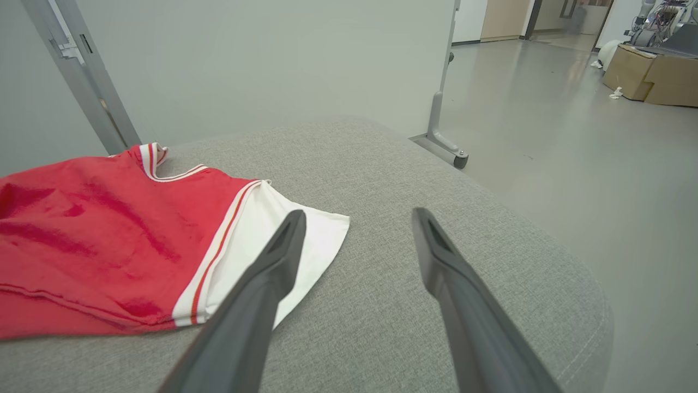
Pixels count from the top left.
Estimate the distance from the camera to the pale floor at pixel (600, 137).

145.9 cm

From where this photo was taken, how far away is the garment at pixel (109, 235)?

21.8 cm

distance the garment at pixel (109, 235) and the pale floor at pixel (600, 137)

206.3 cm

I'd like the distance from the camera to the surface at (614, 138).

145.1 cm

Which of these two is further from the camera: the surface at (264, 311), the surface at (622, 23)?

the surface at (622, 23)

Pick the nearer of the surface at (61, 69) and the surface at (336, 264).

the surface at (336, 264)

